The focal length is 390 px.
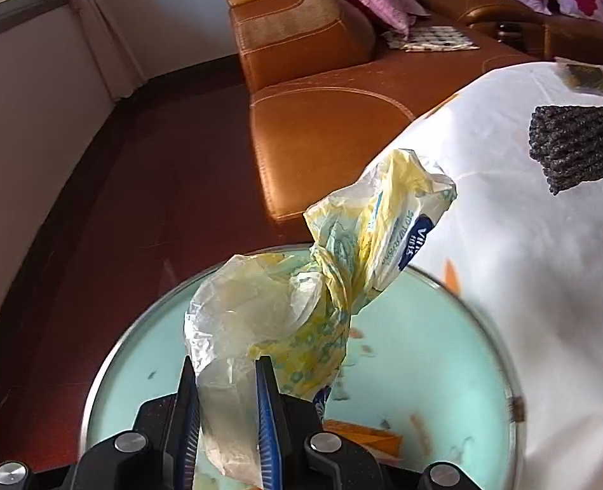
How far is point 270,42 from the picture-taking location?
1017 mm

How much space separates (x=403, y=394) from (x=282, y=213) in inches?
21.67

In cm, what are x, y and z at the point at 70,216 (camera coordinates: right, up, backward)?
(-97.8, 13.8, -147.2)

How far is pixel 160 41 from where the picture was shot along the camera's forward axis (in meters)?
2.181

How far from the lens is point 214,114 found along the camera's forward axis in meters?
2.024

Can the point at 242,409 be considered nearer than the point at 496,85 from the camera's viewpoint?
Yes

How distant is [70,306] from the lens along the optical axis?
3.675 feet

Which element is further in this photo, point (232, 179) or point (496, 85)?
point (232, 179)

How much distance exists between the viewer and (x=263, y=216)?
4.291ft

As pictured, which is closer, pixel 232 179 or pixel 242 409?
pixel 242 409

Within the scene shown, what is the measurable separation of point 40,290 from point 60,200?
1.452 feet

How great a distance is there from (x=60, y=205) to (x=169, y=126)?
828 millimetres

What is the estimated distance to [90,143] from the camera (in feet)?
5.820

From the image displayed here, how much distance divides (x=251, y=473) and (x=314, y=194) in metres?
0.702

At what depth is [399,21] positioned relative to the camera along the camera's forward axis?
4.109ft

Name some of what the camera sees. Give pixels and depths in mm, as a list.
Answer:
- pale green round bin (428, 325): 220 mm
- orange leather sofa (314, 65): 1065 mm

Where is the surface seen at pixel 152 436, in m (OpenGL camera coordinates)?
(-0.031, -0.042, -0.073)

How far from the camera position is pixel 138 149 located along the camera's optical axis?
6.203ft
